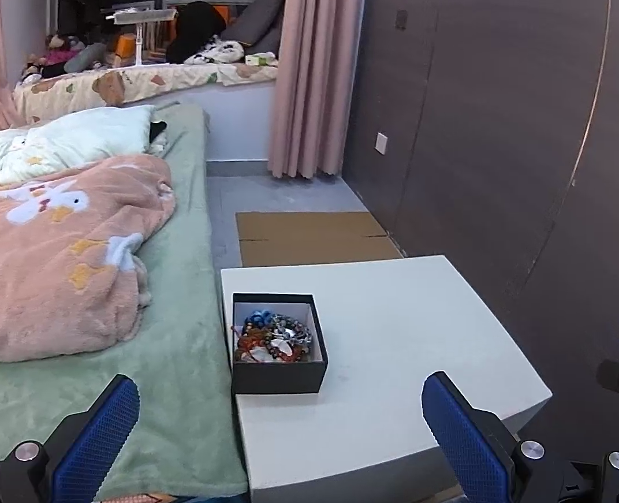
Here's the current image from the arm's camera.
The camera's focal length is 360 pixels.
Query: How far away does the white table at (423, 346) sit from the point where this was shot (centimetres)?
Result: 49.4 cm.
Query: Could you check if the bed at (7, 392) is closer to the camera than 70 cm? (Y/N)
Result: Y
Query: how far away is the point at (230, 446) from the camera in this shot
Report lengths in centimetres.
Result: Depth: 33.7 cm.
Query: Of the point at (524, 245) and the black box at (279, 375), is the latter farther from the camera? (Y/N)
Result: N
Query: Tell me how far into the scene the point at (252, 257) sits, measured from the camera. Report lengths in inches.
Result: It's about 54.9 in away.
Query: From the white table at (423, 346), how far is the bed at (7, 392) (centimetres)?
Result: Estimated: 59.1 cm.
